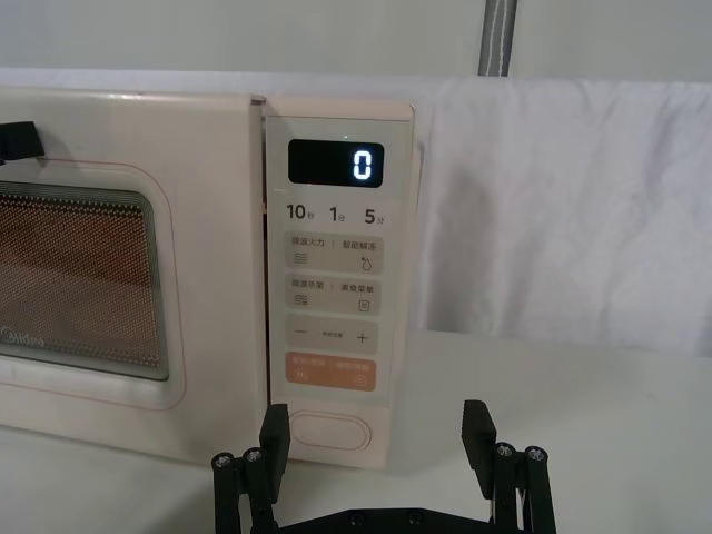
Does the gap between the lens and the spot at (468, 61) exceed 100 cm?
no
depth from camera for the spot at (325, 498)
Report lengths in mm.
approximately 289 mm
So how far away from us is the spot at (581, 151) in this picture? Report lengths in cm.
approximately 52.3 cm
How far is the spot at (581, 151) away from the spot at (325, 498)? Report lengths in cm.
approximately 47.5 cm
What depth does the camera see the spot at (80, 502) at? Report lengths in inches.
approximately 10.9 in
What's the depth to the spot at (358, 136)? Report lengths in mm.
approximately 228 mm
